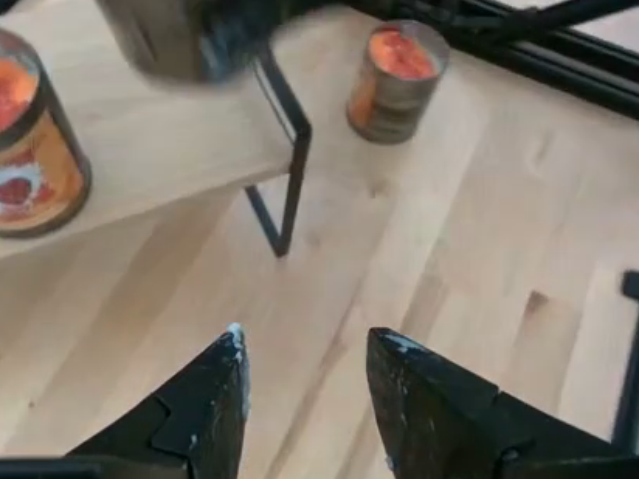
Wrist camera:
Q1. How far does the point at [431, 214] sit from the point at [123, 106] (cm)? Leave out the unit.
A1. 30.7

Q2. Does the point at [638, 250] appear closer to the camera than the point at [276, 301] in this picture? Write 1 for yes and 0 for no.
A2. 0

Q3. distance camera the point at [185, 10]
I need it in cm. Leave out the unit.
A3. 16.7

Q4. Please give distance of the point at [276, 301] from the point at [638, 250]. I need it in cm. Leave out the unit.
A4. 35.7

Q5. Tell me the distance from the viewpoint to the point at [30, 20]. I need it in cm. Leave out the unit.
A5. 36.0

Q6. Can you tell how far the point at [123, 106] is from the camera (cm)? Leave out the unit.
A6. 33.4

